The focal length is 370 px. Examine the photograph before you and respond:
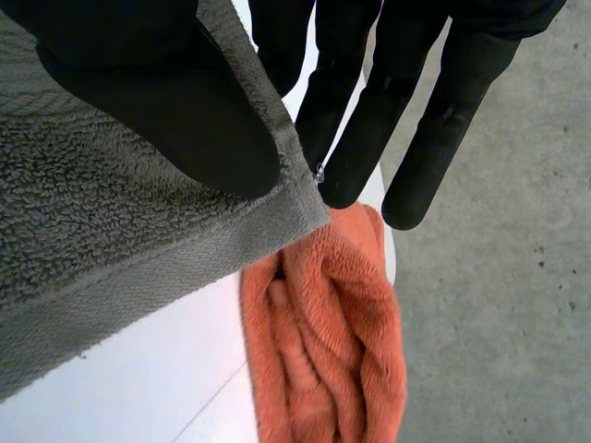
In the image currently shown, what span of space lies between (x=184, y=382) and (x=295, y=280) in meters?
0.080

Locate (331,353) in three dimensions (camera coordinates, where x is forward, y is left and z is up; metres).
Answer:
(0.225, -0.024, -0.083)

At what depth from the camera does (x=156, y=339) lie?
17.7cm

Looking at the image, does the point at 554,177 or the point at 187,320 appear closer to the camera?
the point at 187,320

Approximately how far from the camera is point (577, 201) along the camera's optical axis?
0.484 meters

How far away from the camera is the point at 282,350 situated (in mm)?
228

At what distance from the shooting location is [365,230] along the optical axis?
0.330 meters

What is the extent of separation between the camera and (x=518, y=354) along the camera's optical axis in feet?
1.896

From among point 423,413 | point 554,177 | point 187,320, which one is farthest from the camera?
point 423,413

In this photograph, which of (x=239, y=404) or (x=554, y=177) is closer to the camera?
(x=239, y=404)

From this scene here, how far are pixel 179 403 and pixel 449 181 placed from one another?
0.493m

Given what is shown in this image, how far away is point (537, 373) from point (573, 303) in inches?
5.33

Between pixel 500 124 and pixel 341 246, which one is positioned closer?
pixel 341 246

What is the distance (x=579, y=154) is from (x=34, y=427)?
597 mm

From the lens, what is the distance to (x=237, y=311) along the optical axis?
0.759 feet

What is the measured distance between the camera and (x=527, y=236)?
523 mm

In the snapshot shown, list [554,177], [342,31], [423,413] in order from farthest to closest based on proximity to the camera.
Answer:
[423,413], [554,177], [342,31]

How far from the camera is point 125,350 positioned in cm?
16.2

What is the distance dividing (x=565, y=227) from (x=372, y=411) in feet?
1.475

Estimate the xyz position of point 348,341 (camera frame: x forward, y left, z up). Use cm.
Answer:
(22.2, -3.4, -7.5)

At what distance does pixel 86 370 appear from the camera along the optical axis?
146 mm

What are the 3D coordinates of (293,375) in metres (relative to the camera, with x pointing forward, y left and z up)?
(0.234, -0.001, -0.101)

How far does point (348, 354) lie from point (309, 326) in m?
0.031
